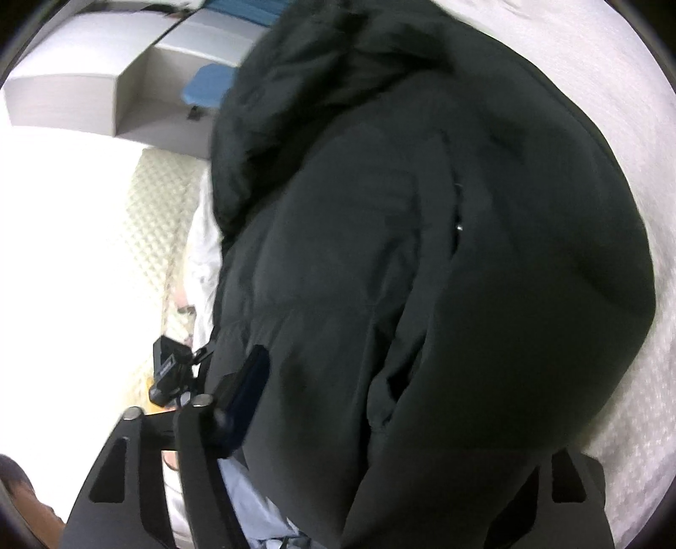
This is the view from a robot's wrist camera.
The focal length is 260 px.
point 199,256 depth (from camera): 766 mm
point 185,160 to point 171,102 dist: 539 mm
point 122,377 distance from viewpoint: 821 mm
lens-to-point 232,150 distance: 244 mm
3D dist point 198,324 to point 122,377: 650 mm
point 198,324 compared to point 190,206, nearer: Point 198,324
